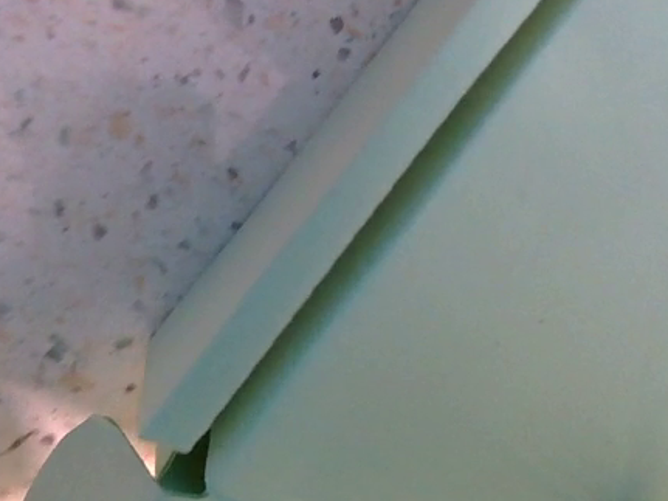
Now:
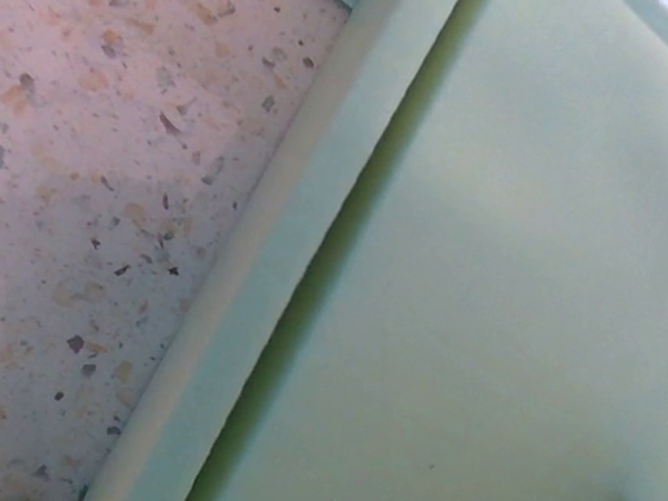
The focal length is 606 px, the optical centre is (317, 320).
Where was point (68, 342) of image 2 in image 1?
[331, 20]
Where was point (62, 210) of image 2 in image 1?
out of view
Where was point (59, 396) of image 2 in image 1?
[316, 74]
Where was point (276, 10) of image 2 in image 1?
out of view
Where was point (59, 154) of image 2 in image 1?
out of view
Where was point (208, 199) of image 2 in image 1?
out of view
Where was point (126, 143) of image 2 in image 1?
out of view
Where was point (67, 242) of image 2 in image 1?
out of view
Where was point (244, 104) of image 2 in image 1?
out of view
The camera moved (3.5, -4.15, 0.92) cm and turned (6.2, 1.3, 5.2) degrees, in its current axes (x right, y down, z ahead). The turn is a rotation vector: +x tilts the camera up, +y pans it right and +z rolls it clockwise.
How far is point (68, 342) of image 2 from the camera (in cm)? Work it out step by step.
In image 1: (331, 20)
Lens distortion: small
Without the rotation = (331, 20) rotated by (-6.2, -1.3, -5.2) degrees = (294, 98)
Parallax in y = 98 - 342 = -244 px
Pixels from centre = 98 - 320 = -222 px
Depth = (focal length * move down - pixels from centre * move ahead) / parallax = (606 * (-4.15) - (-222) * 0.92) / (-244) = (-2514.9 - (-204.24)) / (-244) = -2310.66 / (-244) = 9.5 cm
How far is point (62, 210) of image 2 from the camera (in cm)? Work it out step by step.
In image 1: out of view, so can't triangulate
Depth by eye ≈ 9.2 cm
